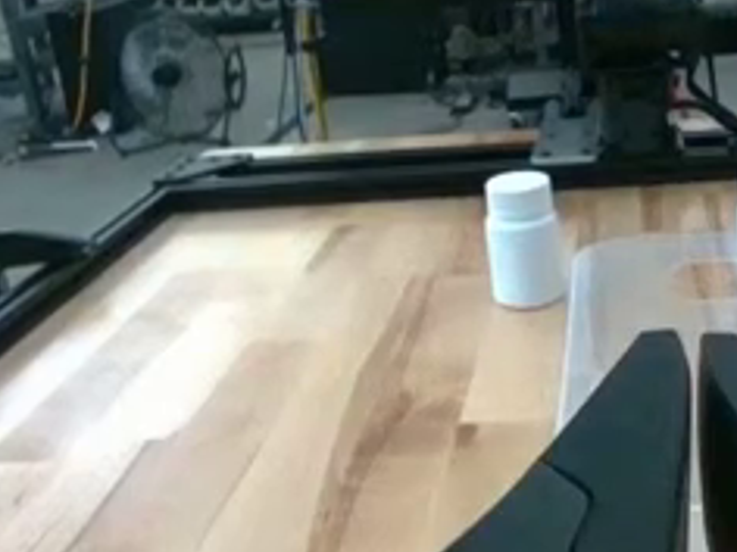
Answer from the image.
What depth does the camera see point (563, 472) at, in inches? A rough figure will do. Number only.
3

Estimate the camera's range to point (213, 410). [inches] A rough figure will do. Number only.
21

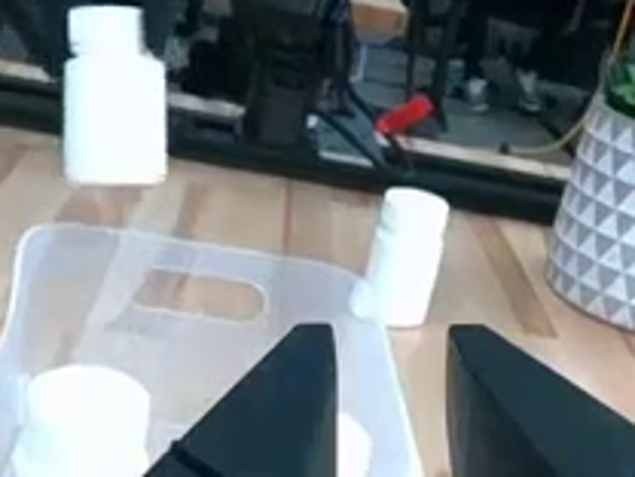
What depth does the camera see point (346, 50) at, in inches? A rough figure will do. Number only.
30

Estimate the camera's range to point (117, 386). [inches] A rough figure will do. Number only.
10

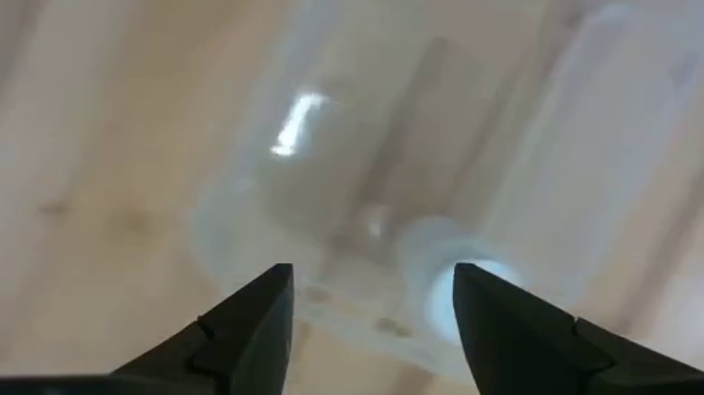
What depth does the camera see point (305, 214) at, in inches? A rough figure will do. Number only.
9

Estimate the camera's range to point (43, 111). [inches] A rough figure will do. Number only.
8

